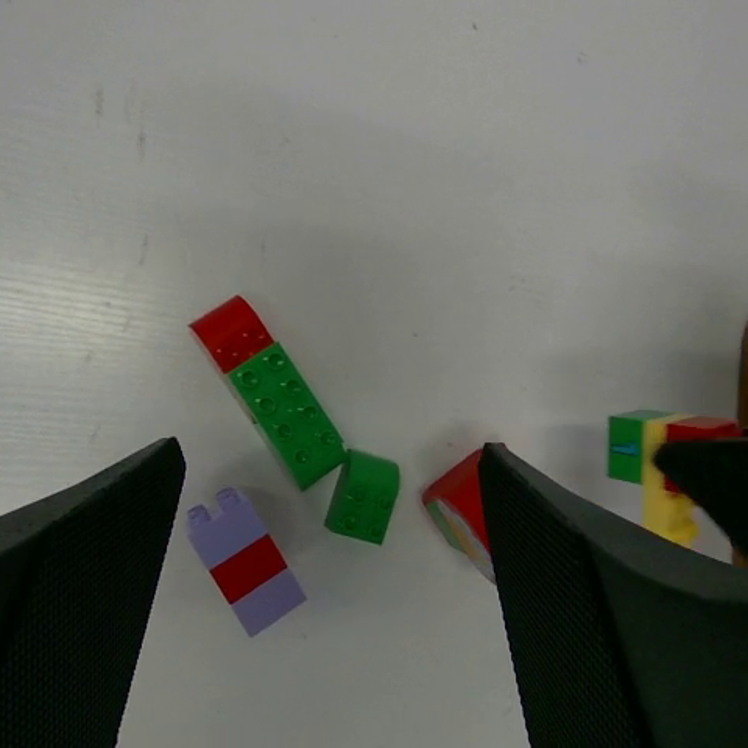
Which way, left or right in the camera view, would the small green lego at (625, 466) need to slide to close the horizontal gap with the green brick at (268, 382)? left
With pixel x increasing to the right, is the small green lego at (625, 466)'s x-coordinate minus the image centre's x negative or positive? positive
